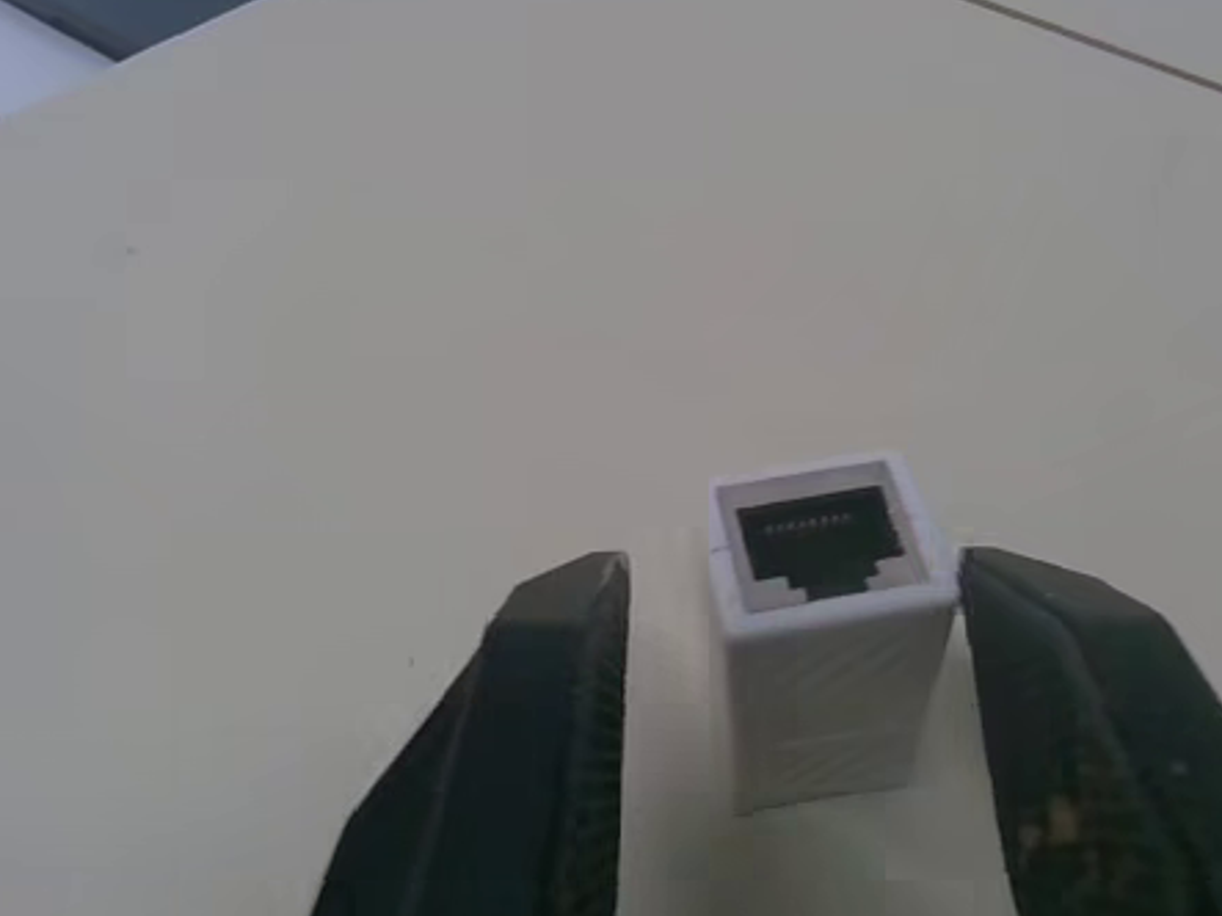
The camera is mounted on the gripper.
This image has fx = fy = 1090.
Input: Planning a pinch grasp on the white coupler at <828, 627>: how wide is it?
A: 21 mm B: 33 mm
Output: A
Input: Check the length of the white coupler at <828, 627>.
A: 35 mm B: 65 mm
Output: A
